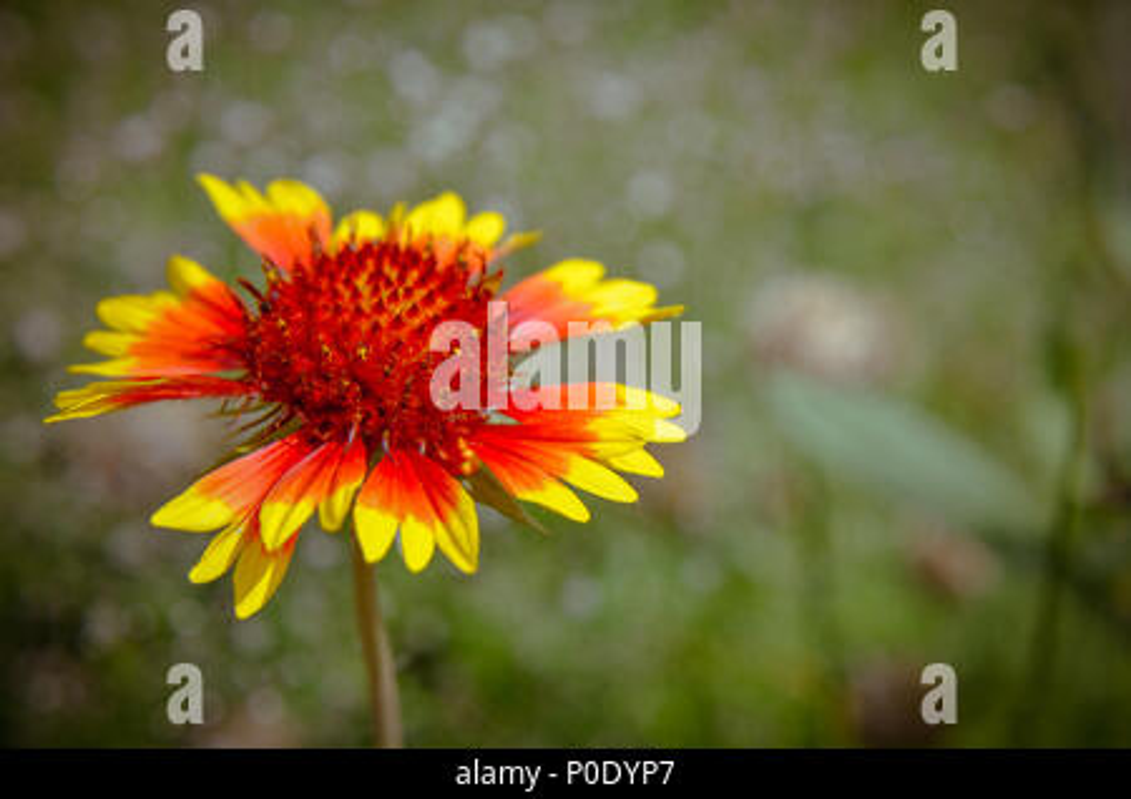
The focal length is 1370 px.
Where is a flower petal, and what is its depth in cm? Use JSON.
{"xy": [172, 327], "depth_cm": 14.6}
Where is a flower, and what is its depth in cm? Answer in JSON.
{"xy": [365, 383], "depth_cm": 13.5}
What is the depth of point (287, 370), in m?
0.136
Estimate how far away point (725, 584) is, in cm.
21.8
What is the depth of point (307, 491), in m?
0.125
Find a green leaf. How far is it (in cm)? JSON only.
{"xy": [898, 453], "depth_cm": 17.8}
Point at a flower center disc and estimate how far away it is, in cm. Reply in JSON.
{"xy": [370, 340], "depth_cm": 13.7}
